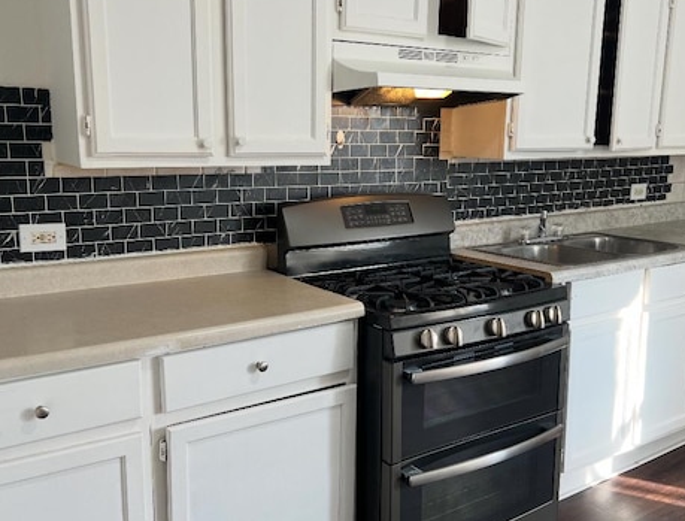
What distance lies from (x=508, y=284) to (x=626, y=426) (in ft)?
3.41

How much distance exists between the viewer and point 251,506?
2.01m

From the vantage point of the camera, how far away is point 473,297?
7.34 feet

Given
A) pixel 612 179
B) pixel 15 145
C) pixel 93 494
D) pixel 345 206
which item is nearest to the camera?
pixel 93 494

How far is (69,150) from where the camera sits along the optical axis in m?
2.06

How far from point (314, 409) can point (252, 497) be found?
0.94 feet

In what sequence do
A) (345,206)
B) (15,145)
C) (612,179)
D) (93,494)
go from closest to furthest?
(93,494)
(15,145)
(345,206)
(612,179)

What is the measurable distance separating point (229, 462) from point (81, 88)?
1039mm

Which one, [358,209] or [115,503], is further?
[358,209]

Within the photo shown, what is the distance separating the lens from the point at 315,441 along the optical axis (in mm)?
2098

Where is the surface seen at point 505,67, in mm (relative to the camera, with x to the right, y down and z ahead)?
(594, -702, 2697)

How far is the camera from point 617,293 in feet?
9.14

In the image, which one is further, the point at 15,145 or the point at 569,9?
the point at 569,9

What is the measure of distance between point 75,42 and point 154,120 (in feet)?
0.88

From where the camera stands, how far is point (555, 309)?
242cm

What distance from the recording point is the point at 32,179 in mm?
2194

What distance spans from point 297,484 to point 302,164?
3.20ft

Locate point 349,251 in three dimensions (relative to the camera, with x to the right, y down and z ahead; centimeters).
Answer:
(3, -3, 262)

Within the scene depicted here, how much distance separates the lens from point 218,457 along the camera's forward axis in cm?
194

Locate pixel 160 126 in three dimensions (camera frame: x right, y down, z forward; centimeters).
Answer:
(-49, -36, 204)

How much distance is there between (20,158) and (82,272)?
372mm

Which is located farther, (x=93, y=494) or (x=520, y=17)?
(x=520, y=17)

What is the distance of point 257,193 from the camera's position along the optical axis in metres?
2.57
